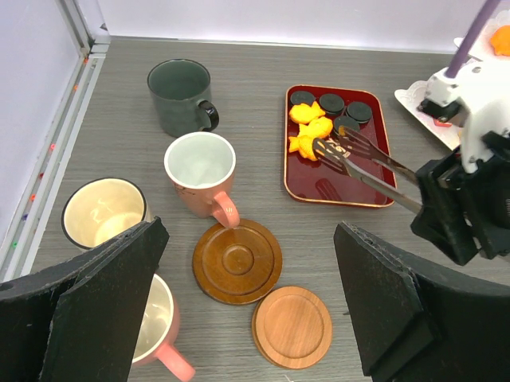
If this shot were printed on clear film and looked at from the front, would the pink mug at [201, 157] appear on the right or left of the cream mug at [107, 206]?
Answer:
right
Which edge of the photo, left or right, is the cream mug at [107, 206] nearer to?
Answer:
left
